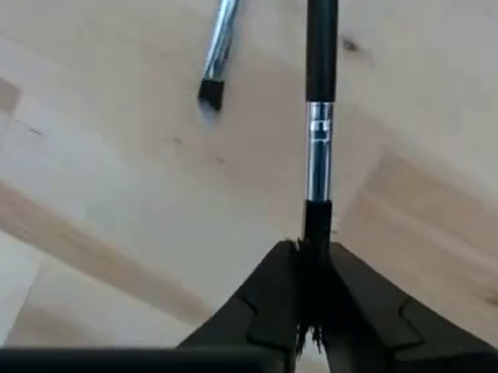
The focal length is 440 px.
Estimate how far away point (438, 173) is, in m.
0.13
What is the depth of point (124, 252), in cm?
13.5
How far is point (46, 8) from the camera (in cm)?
11.6
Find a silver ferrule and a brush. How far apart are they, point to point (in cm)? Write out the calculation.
Silver ferrule: pixel (319, 109), depth ≈ 9.5 cm
Brush: pixel (316, 276), depth ≈ 9.5 cm
Gap in the image plane ≈ 3.6 cm
Depth gap = 9.5 − 9.5 = 0.0 cm
Straight-line distance = √(gap in the image plane² + depth gap²) = √(3.6² + 0.0²) = 3.6 cm
